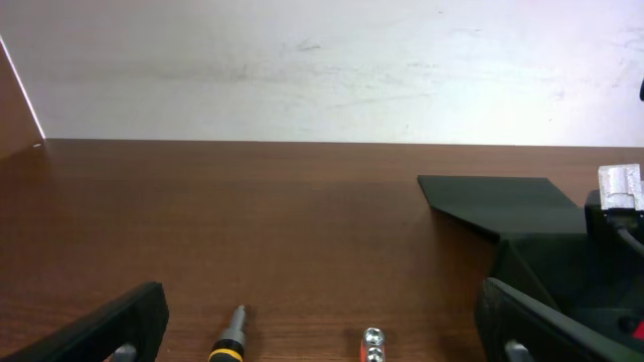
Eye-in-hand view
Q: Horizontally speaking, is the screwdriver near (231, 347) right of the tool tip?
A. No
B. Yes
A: A
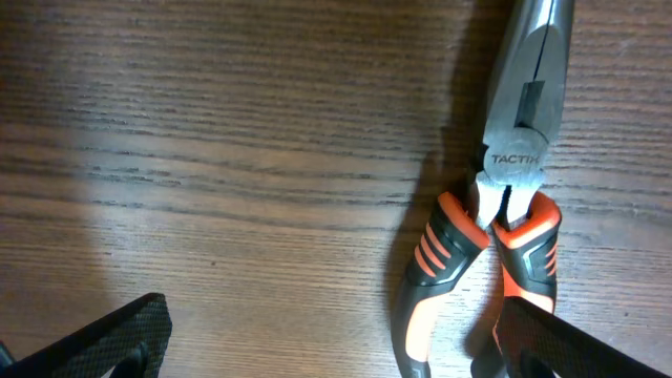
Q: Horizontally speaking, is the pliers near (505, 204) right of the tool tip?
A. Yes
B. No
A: A
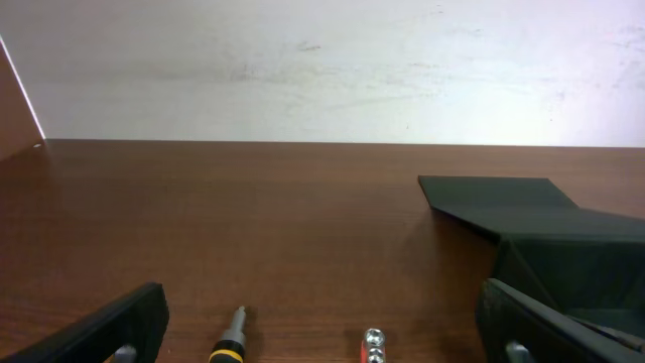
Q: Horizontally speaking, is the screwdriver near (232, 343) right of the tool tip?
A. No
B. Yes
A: A
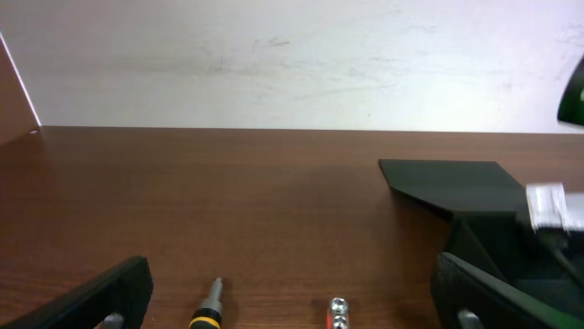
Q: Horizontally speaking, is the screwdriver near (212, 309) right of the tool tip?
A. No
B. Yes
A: A
